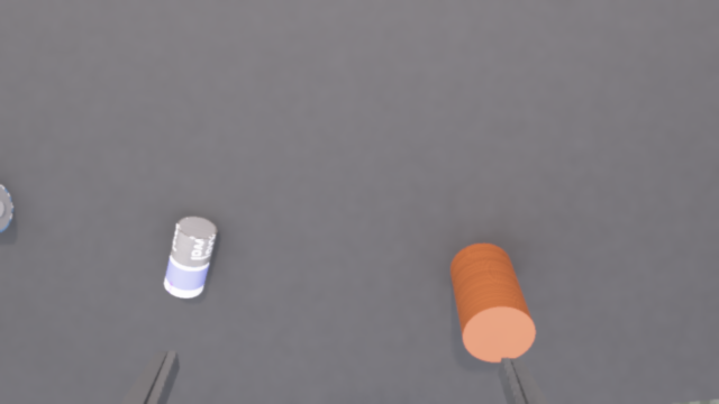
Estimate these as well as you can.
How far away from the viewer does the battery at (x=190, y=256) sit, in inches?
14.4 inches
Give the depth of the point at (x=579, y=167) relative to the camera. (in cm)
35.6 centimeters
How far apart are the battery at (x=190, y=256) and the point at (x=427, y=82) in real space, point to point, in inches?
7.4 inches
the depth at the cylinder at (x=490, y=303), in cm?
32.8 centimeters
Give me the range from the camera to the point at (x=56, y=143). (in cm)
36.0 centimeters
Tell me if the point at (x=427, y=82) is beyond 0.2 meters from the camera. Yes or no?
Yes
